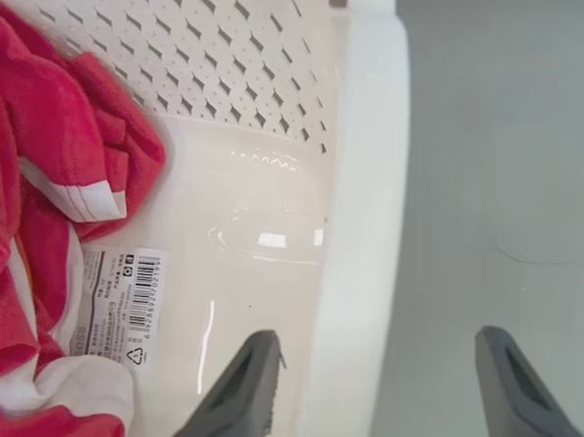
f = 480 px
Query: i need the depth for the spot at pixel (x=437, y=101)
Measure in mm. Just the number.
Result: 226
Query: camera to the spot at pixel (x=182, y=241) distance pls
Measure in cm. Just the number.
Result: 22.8
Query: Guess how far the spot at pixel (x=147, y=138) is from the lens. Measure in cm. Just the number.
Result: 22.2
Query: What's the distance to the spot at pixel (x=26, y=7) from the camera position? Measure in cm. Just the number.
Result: 19.3
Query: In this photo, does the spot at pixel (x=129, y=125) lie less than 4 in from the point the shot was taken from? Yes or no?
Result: No.
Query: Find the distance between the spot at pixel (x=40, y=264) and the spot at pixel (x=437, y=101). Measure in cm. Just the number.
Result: 18.4
